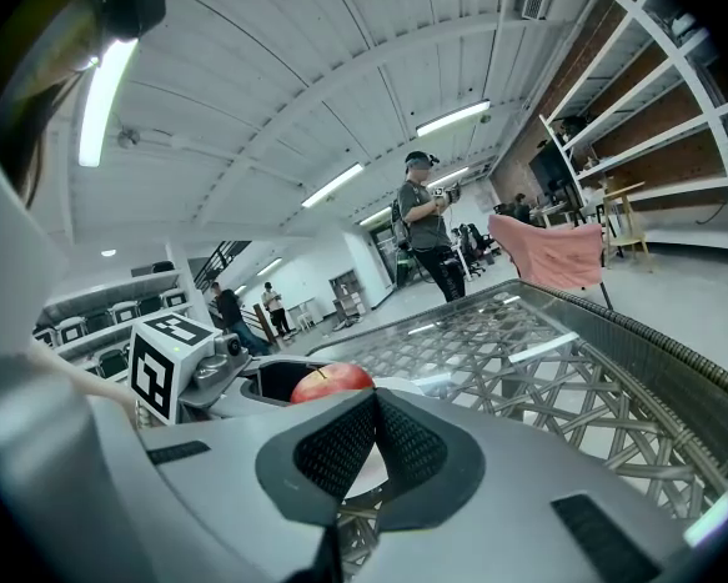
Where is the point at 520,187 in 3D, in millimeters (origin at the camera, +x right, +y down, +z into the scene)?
(4208, -2871, 3823)

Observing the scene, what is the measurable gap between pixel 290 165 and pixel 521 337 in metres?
3.422

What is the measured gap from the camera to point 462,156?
418.9 cm

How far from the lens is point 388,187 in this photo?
15.407 feet

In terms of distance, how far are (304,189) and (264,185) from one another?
848 mm

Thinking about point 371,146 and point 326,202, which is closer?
point 371,146

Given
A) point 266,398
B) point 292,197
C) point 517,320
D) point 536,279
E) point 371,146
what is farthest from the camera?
point 292,197

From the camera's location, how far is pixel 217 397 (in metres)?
0.118

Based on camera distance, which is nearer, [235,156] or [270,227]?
[235,156]

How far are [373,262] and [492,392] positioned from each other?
5.561 m

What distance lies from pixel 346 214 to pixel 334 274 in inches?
68.09

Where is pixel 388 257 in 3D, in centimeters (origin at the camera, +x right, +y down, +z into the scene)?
(73.5, -100.1, 549.3)

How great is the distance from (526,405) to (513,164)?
6213mm

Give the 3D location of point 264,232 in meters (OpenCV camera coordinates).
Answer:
(-2.244, -1.315, 3.896)

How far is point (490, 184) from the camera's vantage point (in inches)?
195.73

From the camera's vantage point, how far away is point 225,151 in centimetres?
166.4

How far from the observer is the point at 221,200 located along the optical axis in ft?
7.246

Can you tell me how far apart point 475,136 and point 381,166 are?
251.9 centimetres

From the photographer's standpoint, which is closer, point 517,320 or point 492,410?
point 492,410

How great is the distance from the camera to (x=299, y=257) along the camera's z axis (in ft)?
16.485

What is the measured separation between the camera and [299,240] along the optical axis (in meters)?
4.739

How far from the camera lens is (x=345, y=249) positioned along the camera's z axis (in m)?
4.783

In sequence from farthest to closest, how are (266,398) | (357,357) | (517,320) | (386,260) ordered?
(386,260) → (357,357) → (517,320) → (266,398)
